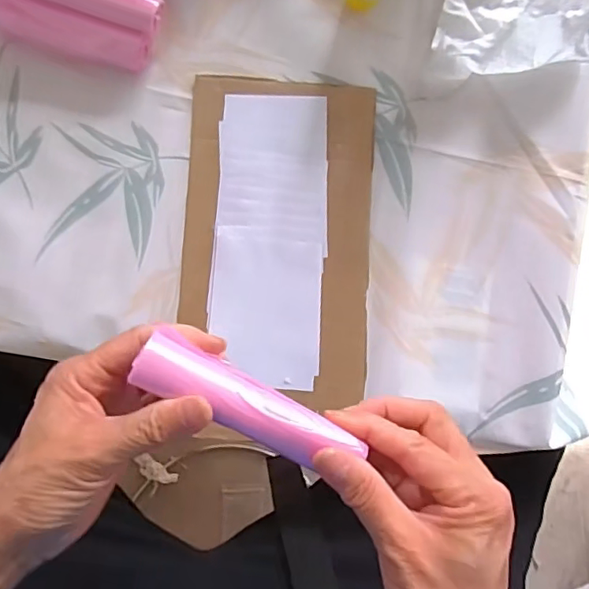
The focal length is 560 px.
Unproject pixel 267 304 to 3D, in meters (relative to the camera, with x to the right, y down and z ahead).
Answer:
(-0.020, 0.007, 0.412)

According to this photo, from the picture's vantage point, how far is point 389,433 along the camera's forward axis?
0.898ft

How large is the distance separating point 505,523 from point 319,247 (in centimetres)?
22.6

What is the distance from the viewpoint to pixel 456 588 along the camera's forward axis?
0.242m

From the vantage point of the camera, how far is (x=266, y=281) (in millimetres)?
413

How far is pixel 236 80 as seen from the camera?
0.422 meters

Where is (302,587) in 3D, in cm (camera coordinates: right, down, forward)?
(0.5, 20.2, 39.5)

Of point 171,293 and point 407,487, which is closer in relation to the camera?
point 407,487

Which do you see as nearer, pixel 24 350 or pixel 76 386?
pixel 76 386

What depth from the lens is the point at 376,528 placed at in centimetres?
25.9

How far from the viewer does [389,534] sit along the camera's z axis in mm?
257

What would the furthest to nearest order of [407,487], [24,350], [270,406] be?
[24,350] > [407,487] > [270,406]

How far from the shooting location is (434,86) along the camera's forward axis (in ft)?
1.392

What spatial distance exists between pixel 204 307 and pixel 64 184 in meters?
0.141

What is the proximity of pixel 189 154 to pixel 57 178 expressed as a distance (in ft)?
0.329

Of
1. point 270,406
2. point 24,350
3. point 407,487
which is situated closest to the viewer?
point 270,406

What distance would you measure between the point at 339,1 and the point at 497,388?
324 mm

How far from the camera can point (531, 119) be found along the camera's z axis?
432 millimetres

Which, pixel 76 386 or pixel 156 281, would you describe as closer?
pixel 76 386

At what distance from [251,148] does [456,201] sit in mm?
163

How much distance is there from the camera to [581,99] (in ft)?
1.418

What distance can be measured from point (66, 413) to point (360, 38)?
0.347 m

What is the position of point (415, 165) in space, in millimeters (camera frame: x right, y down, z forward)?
(93, -101, 426)
